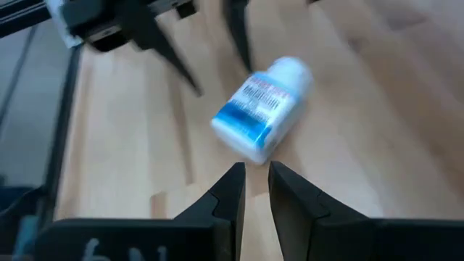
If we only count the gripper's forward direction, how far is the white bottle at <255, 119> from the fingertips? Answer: 2.8 inches
